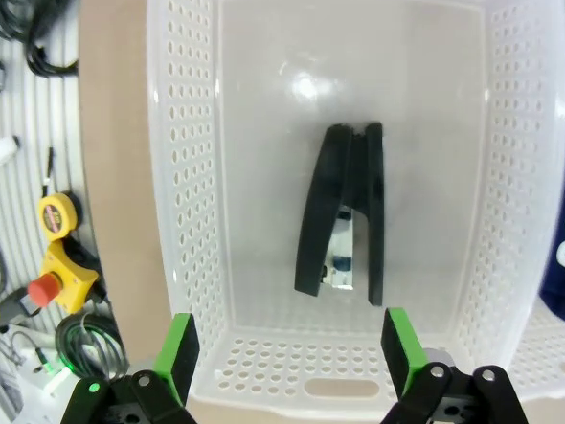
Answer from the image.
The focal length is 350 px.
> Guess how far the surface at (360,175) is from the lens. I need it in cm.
20.8 centimeters.
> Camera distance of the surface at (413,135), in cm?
21.7 centimeters.
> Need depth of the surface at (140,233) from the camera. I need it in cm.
27.0 centimeters.
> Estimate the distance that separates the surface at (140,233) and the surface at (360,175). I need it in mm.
181 millimeters.
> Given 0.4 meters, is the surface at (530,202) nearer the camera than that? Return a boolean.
True
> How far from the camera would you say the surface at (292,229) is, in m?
0.248 meters.
